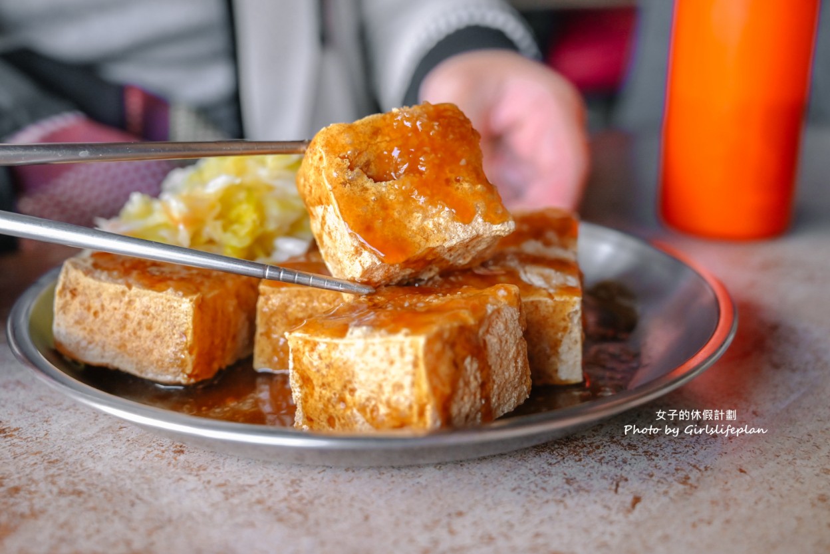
Input: I'd like the real length of the fried tofu cube at 410,361, please. Say it as you would aloud.
Output: Six centimetres.
Input: Which is farther from the spot the photo was taken from, the shredded cabbage at 224,209 or the fried tofu cube at 410,361?
Output: The shredded cabbage.
